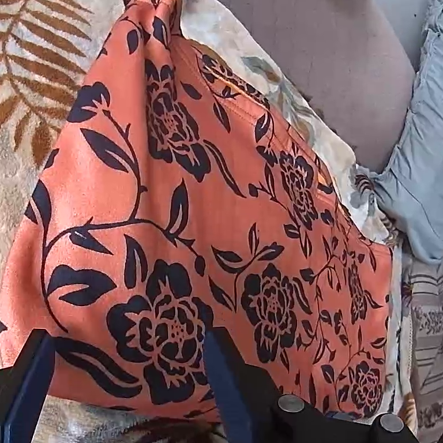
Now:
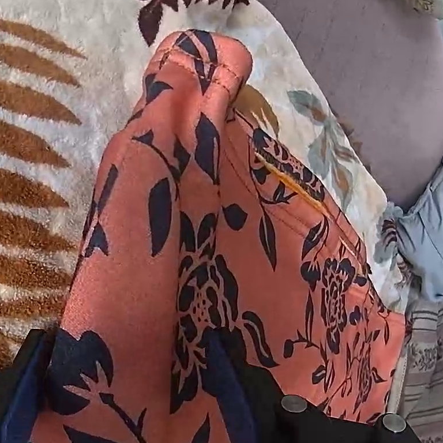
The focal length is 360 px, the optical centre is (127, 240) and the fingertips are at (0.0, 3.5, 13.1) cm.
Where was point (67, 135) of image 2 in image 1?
[84, 44]
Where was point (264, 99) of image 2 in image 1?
[220, 57]
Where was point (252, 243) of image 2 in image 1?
[208, 113]
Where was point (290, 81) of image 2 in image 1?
[242, 50]
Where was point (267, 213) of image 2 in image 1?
[219, 102]
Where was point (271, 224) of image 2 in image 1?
[224, 110]
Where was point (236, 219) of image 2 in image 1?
[195, 94]
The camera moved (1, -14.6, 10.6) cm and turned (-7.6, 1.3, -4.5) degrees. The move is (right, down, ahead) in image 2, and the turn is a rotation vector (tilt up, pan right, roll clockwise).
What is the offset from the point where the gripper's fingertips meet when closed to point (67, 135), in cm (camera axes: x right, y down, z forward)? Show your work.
Match in image 1: (84, 44)
Lens distortion: too large to triangulate
Depth ≈ 13.6 cm
Right of the camera ≈ -2.4 cm
Down from the camera ≈ -4.1 cm
Offset = (right, down, depth) − fingertips = (-2.4, -4.1, 13.6) − (0.0, 3.5, 13.1) = (-2.4, -7.6, 0.5) cm
Between the fingers? no
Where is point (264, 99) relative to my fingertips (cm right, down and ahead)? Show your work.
Match in image 1: (220, 57)
Lens distortion: too large to triangulate
Depth ≈ 24.1 cm
Right of the camera ≈ 10.3 cm
Down from the camera ≈ -10.6 cm
Offset = (right, down, depth) − fingertips = (10.3, -10.6, 24.1) − (0.0, 3.5, 13.1) = (10.3, -14.1, 11.0) cm
Between the fingers? no
